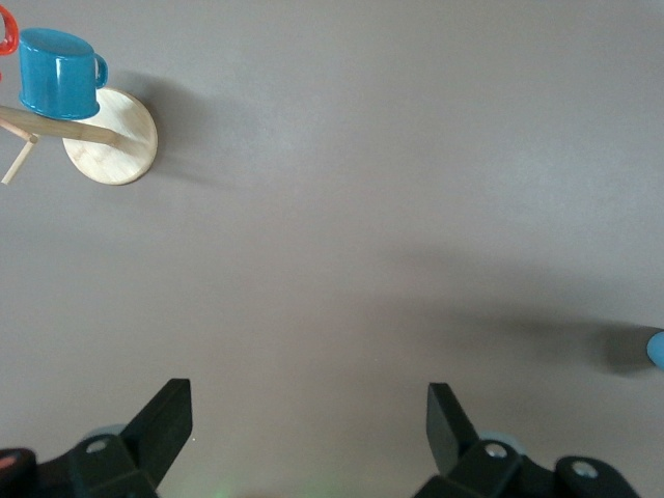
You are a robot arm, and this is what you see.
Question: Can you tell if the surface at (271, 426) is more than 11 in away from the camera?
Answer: yes

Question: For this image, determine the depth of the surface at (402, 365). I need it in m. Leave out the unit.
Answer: 0.624

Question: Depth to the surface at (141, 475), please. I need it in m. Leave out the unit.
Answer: 0.087

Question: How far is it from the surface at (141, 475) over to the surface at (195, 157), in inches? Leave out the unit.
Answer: 21.3

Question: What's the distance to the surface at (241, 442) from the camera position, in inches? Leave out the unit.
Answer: 25.7

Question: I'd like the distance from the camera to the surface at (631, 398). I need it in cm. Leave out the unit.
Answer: 62.7

